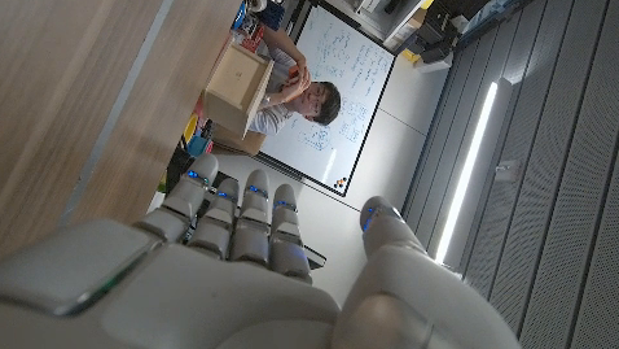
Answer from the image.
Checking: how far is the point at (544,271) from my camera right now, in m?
1.33

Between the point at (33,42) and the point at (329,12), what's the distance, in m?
2.34

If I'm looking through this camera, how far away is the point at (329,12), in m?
2.25

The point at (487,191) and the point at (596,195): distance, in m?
0.57

